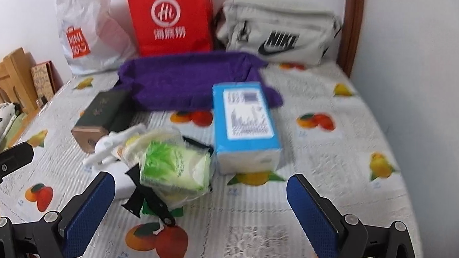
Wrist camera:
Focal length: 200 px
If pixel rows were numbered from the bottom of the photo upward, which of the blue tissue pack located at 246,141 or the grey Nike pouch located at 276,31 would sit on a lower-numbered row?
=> the blue tissue pack
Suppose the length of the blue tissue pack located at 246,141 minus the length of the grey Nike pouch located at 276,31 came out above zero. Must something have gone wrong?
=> yes
